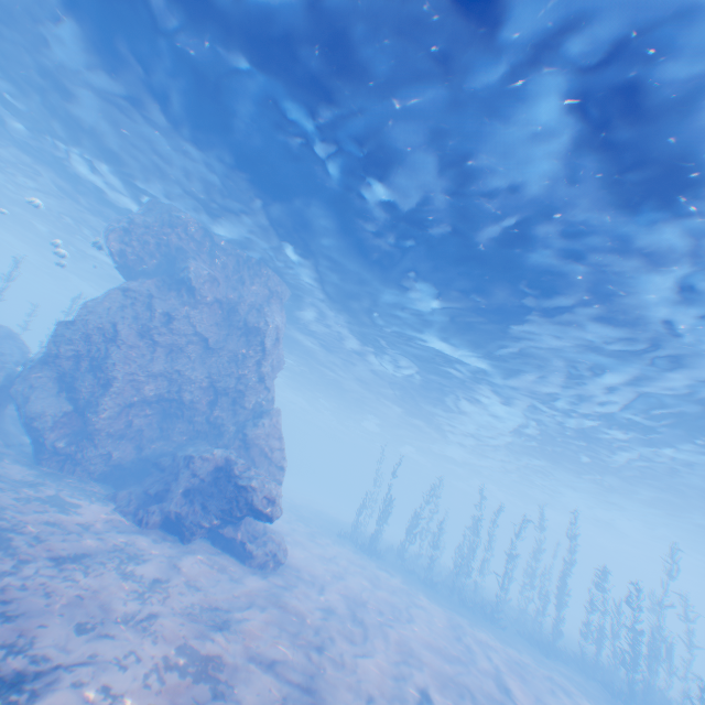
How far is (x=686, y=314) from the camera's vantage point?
429 inches

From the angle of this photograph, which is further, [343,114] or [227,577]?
[227,577]

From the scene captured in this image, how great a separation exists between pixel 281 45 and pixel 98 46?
274 inches

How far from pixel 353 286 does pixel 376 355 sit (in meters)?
8.55

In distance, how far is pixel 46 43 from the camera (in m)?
11.9

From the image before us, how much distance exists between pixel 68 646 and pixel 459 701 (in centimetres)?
1012

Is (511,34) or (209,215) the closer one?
(511,34)

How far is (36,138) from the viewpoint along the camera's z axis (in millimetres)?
17844

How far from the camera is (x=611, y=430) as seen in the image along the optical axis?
20.5 meters

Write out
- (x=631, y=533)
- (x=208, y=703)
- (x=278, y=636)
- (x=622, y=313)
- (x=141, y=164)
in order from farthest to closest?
(x=631, y=533) → (x=141, y=164) → (x=622, y=313) → (x=278, y=636) → (x=208, y=703)

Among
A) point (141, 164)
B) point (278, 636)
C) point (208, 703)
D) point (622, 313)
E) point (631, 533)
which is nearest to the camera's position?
point (208, 703)

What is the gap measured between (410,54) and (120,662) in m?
12.9

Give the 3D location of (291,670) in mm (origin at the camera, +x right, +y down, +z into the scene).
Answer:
(-1354, 7036, 7805)

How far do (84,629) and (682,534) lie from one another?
49.5m

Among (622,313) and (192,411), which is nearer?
(622,313)

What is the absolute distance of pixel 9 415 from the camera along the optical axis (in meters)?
16.1

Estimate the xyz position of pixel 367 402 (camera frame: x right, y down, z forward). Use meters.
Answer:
(1.73, 5.84, 41.06)

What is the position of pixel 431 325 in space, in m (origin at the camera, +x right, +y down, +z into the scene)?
(4.08, -1.40, 18.25)

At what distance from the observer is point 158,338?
16.0m

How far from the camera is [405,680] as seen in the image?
973cm

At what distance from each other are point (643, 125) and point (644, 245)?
11.3 ft

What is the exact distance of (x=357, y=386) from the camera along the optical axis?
36031mm

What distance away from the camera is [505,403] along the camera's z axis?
23656mm
